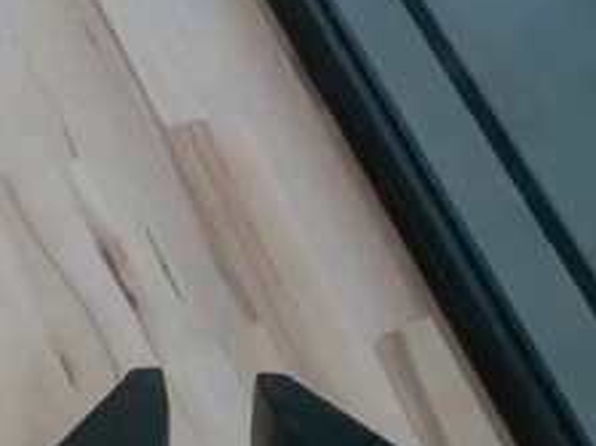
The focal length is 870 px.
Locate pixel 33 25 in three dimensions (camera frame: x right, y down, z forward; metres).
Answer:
(-0.110, -0.083, 0.351)

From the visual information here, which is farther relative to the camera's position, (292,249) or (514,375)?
(514,375)

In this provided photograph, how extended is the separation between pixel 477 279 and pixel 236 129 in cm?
12.8

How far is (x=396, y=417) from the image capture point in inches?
14.50

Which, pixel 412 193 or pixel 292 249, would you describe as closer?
pixel 292 249

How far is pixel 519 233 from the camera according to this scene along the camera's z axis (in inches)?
77.23

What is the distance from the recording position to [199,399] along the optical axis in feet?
1.043

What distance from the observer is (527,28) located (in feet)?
7.760

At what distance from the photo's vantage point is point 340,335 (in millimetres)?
372

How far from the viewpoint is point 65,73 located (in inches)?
13.77

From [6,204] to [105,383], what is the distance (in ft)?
0.247

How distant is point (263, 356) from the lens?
0.344m

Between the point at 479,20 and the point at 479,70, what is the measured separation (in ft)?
0.557

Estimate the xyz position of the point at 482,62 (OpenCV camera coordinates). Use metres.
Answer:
(0.419, -0.375, 2.181)

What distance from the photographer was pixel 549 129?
2208 mm

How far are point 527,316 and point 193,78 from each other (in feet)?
5.125

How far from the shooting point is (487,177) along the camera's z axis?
78.42 inches

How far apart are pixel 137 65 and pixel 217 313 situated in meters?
0.116

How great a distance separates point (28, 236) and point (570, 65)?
88.68 inches

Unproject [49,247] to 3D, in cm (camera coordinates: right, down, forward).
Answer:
(-9.1, 0.9, 31.0)
